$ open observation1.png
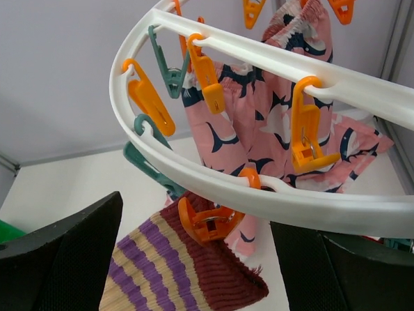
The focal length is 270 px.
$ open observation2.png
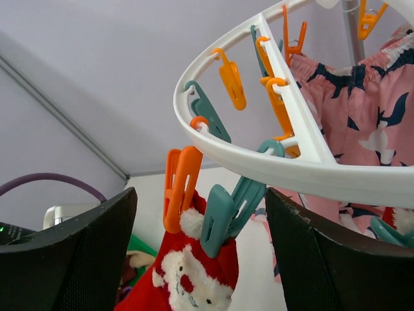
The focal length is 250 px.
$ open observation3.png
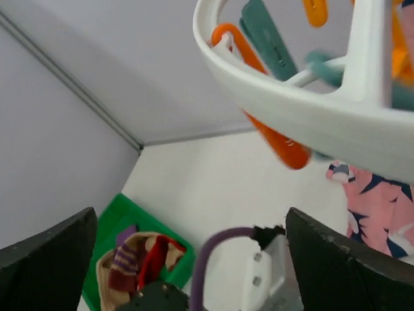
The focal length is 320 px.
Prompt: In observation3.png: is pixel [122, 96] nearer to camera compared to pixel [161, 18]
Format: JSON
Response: {"answer": false}

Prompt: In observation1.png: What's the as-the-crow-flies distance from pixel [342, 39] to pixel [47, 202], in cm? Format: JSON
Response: {"answer_cm": 88.5}

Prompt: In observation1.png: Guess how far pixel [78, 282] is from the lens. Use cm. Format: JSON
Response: {"answer_cm": 9.4}

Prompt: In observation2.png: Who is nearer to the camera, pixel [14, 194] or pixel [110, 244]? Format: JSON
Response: {"answer": "pixel [110, 244]"}

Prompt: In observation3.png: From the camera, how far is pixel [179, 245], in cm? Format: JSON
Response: {"answer_cm": 64.7}

